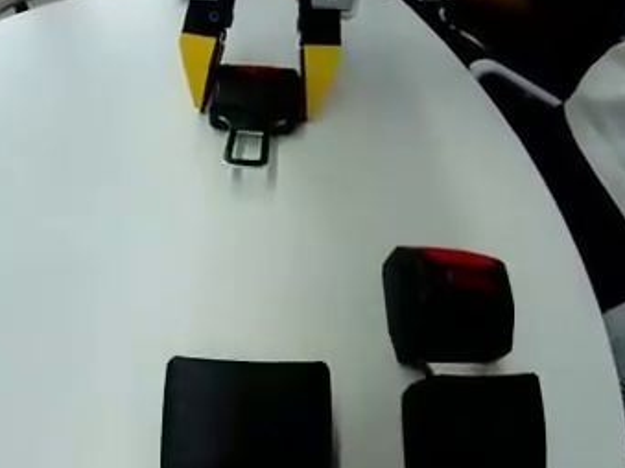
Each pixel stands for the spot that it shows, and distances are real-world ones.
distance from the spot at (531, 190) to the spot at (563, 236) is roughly 0.039 m
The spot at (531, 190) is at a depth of 0.251 m.
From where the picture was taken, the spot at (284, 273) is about 0.168 m away.
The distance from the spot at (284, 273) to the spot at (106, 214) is 0.092 m.
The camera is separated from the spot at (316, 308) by 0.161 m.
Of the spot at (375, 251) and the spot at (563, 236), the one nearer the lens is the spot at (375, 251).
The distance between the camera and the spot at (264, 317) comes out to 0.154 m.
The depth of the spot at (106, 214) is 0.172 m.
